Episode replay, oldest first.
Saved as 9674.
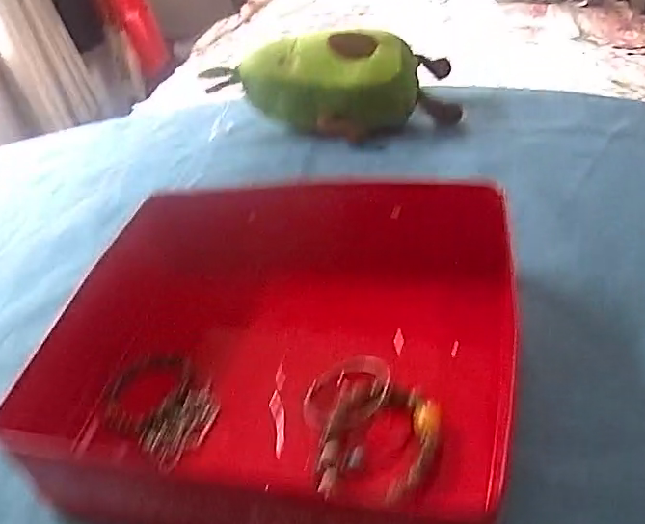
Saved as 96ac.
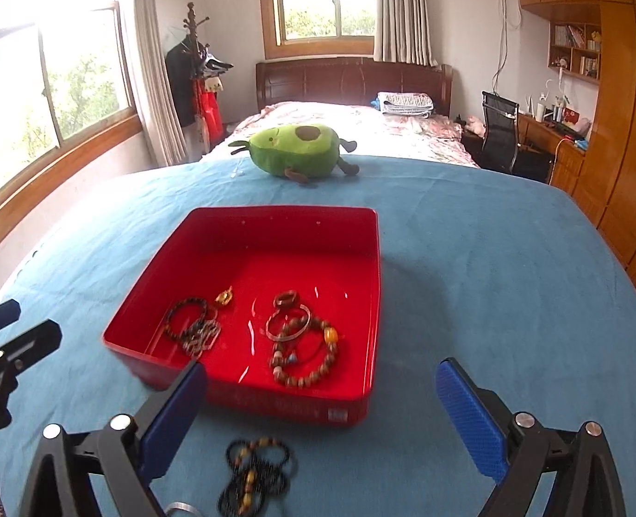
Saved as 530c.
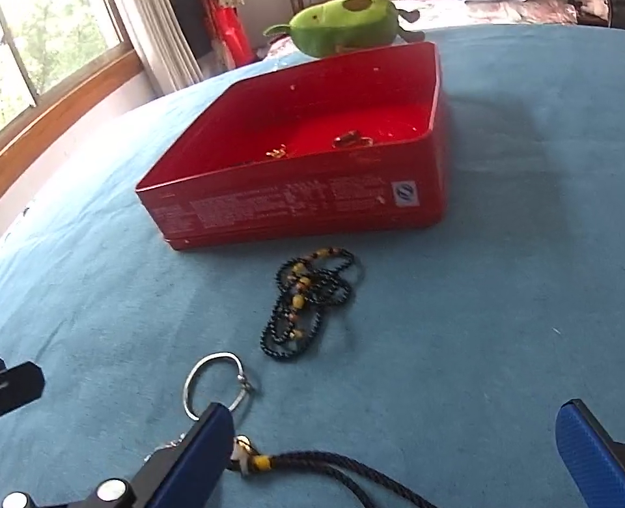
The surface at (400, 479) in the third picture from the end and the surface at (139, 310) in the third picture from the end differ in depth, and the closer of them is the surface at (400, 479) in the third picture from the end.
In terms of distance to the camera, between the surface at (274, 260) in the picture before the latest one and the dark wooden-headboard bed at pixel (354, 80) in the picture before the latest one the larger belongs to the dark wooden-headboard bed at pixel (354, 80) in the picture before the latest one.
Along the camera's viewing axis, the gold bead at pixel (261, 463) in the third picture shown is 181mm out.
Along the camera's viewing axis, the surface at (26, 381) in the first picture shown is 290mm out.
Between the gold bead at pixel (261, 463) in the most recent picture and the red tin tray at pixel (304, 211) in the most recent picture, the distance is 172mm.
